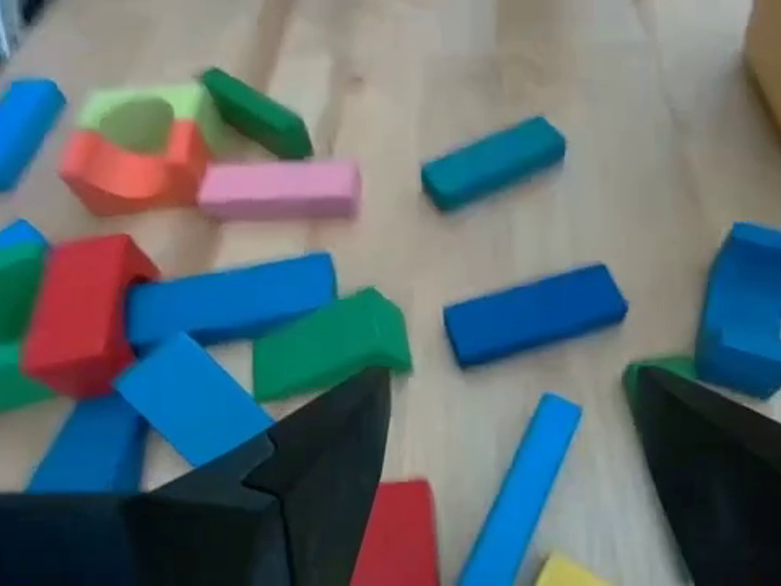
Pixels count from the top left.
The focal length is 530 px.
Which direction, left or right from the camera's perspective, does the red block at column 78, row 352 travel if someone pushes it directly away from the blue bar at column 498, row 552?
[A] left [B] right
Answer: A
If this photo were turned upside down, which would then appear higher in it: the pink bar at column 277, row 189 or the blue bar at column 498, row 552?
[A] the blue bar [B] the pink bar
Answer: A
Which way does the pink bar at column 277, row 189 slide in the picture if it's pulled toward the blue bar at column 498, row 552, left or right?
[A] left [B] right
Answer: B
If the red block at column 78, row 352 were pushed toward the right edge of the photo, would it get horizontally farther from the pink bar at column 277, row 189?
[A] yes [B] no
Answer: B
